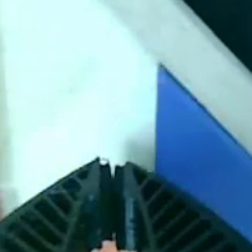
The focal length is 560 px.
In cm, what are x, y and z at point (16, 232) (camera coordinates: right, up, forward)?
(-2.0, -1.9, 10.5)

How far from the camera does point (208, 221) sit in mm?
104

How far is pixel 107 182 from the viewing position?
0.401 feet

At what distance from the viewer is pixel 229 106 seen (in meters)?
0.117

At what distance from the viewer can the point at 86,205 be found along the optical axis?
0.113 metres

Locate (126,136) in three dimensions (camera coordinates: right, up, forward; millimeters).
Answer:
(0, -2, 125)

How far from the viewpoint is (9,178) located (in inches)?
5.17

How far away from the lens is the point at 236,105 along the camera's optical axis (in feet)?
0.382

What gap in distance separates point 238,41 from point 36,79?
0.141 ft

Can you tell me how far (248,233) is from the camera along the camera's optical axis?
0.416 feet

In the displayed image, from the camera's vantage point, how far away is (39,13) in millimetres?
114

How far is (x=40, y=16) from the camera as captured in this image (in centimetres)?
11.4

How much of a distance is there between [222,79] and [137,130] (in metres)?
0.022

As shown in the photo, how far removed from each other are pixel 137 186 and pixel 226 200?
0.073 ft

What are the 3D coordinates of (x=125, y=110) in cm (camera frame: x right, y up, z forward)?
(0.0, 0.3, 12.2)
